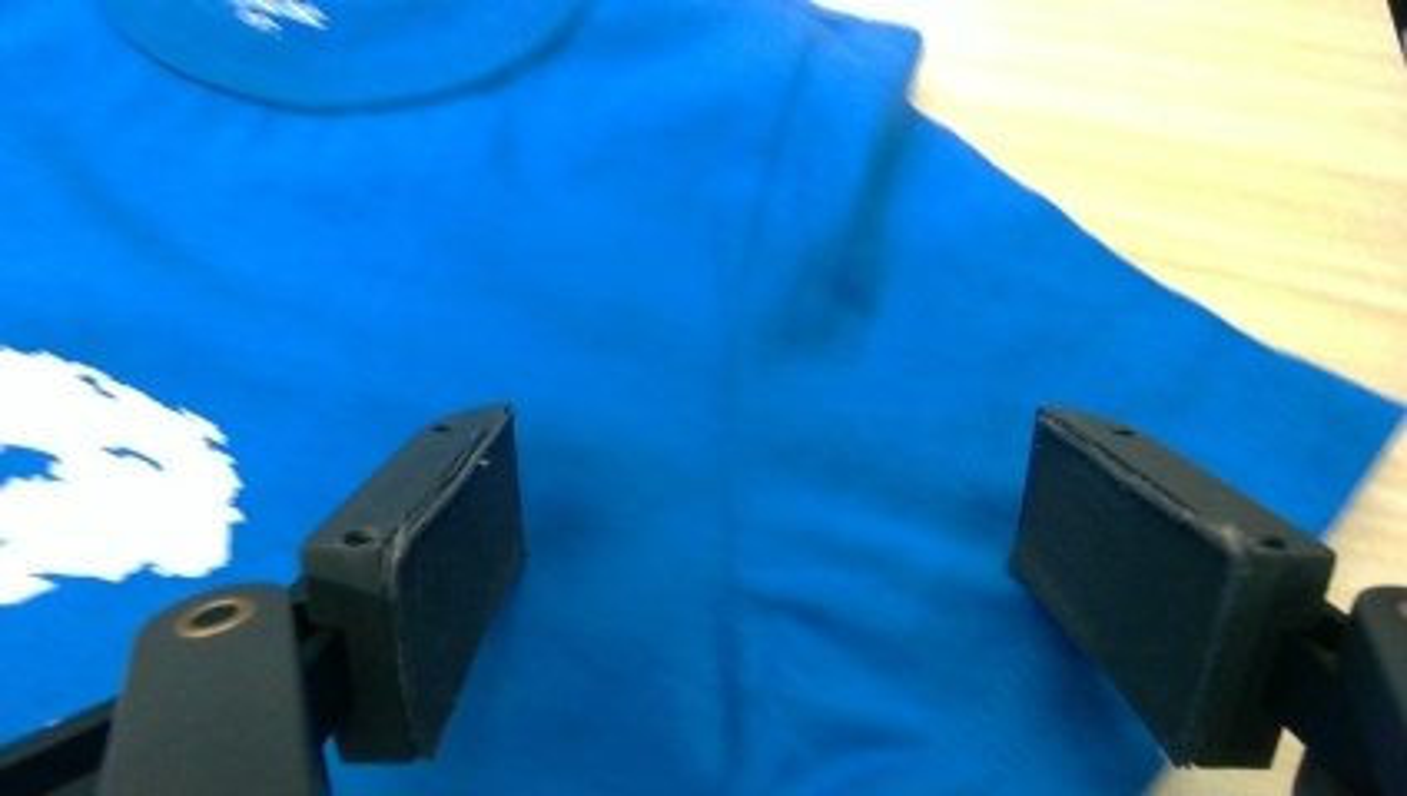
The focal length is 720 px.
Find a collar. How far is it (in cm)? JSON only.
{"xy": [330, 41], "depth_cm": 15.9}
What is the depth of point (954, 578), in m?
0.091
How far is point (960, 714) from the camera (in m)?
0.084
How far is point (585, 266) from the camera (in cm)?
11.7
